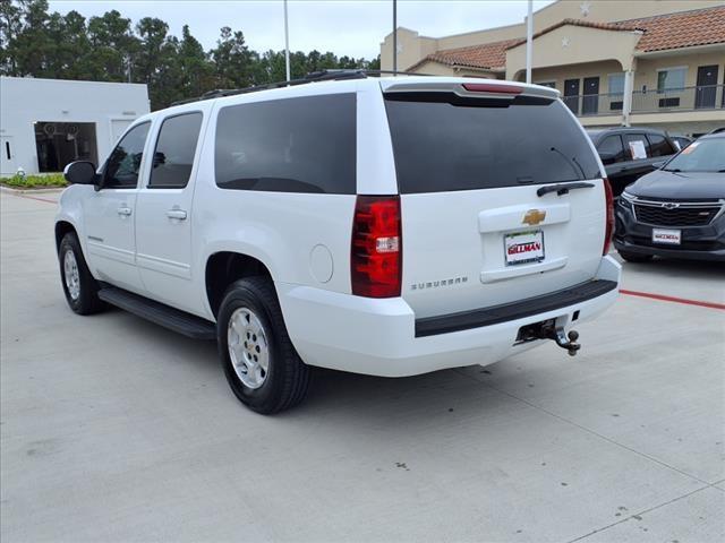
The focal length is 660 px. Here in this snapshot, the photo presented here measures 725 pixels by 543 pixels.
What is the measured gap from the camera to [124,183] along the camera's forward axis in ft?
18.1

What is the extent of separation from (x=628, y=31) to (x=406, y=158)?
29.1m

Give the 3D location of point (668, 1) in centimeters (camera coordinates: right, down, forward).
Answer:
(1423, -1254, 3064)

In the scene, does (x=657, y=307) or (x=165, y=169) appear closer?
(x=165, y=169)

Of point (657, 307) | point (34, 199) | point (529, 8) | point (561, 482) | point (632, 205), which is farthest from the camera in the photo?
point (34, 199)

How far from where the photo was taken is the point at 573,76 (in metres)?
32.4

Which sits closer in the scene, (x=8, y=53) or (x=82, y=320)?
(x=82, y=320)

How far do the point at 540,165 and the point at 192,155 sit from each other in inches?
92.8

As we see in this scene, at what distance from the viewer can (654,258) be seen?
9188 millimetres

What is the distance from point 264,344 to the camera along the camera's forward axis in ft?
13.1

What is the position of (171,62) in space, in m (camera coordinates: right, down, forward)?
(-22.31, -24.42, 77.12)

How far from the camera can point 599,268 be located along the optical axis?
433cm

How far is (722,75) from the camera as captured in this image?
27594 millimetres

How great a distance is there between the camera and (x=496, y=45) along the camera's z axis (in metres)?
37.2

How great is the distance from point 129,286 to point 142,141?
1.22 m

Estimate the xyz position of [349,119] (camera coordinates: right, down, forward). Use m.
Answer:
(-0.07, -0.79, 3.43)

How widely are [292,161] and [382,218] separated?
789 millimetres

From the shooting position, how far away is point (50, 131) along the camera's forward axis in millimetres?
42375

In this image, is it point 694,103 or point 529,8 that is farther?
point 694,103

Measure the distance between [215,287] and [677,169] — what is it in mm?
6842

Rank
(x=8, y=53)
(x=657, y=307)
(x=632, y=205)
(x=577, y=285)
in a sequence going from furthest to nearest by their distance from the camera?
(x=8, y=53) > (x=632, y=205) > (x=657, y=307) > (x=577, y=285)

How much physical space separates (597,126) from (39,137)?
33.6 m

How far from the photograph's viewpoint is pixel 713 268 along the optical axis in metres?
8.36
